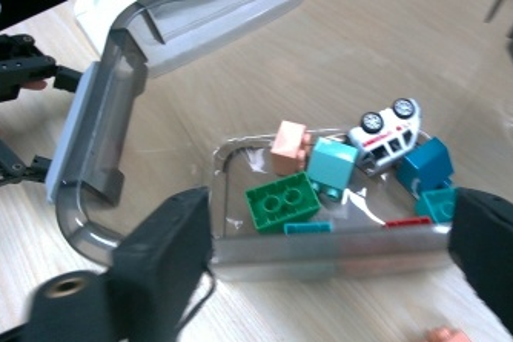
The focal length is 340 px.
Suppose the darker blue block at (424, 166) slid a tiny bit right within the picture. Would its on-screen distance from the pale teal block at (332, 166) grow? Answer: Yes
Scanning the photo bottom row first and moving up, which gets encountered later, the toy car or the green brick at (283, 201)? Answer: The toy car
After rotating the image 360 degrees, does the salmon block at (287, 146) appear to the left of the toy car? Answer: Yes
If a cover slid in from the right edge of the image, would the green brick at (283, 201) be hidden after or before the toy car? Answer: After
Which direction should a lid resting on the darker blue block at (424, 166) be shifted in the image to cover the pale teal block at (332, 166) instead, left or right? Answer: Left
